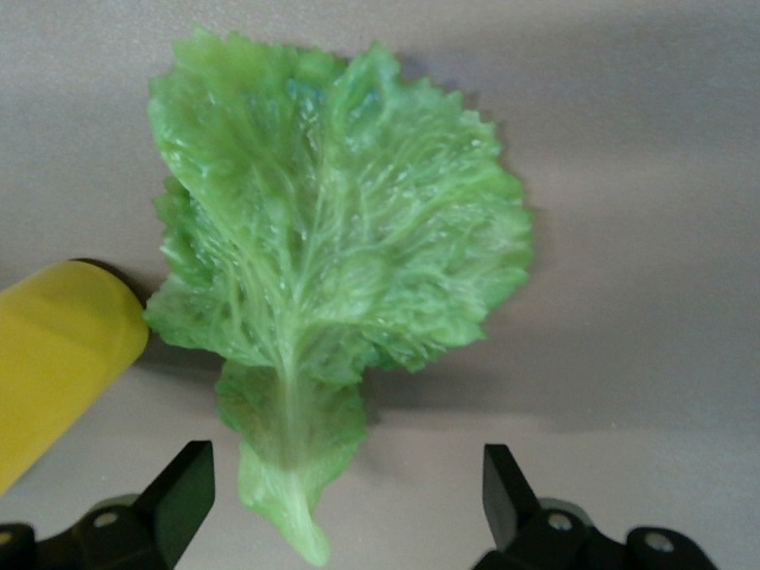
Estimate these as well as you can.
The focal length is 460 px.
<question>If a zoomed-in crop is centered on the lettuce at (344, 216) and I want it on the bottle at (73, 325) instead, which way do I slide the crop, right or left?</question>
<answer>Left.</answer>
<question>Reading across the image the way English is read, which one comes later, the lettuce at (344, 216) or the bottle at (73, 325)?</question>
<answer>The lettuce.</answer>
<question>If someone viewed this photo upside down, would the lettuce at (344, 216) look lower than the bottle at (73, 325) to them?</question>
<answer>Yes.</answer>
